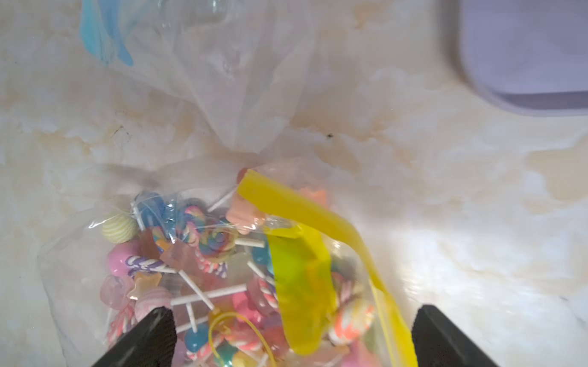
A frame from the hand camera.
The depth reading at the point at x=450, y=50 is 14 cm.
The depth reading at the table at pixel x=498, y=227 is 15 cm.
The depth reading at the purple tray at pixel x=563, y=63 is 13 cm.
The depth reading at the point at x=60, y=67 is 19 cm.
